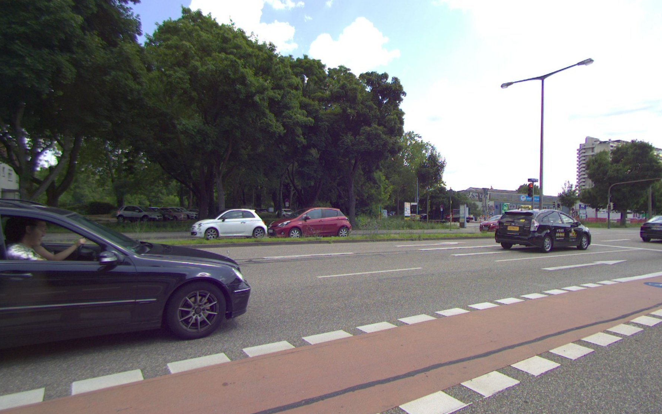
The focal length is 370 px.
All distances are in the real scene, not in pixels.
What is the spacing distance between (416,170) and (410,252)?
22.6 m

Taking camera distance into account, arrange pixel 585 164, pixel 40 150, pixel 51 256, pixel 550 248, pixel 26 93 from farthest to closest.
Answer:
1. pixel 585 164
2. pixel 40 150
3. pixel 26 93
4. pixel 550 248
5. pixel 51 256

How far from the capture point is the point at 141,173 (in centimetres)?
5144

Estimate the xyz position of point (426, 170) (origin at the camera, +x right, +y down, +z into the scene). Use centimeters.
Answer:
(846, -307, 3259)

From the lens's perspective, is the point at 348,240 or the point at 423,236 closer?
the point at 348,240

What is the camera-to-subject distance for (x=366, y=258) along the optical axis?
1027cm

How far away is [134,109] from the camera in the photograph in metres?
22.4

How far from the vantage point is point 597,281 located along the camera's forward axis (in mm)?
7524

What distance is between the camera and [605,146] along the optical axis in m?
53.0

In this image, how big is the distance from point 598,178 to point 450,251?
53712mm

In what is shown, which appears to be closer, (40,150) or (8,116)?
(8,116)

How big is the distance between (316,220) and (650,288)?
11.9 m

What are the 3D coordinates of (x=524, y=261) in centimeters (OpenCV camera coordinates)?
(548, 147, 1034)

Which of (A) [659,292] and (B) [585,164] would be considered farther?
(B) [585,164]

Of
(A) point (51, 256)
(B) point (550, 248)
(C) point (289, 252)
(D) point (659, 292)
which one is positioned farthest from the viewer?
(B) point (550, 248)

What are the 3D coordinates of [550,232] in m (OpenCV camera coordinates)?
(8.21, 0.92, 13.64)

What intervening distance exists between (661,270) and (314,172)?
22585 mm

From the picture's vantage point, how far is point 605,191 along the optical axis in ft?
154

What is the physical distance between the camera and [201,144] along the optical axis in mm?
21120

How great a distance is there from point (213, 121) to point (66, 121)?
25.3 feet

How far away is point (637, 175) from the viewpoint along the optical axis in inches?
1972

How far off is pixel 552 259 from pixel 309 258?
7.27 metres

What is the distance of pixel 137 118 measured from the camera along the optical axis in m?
22.3
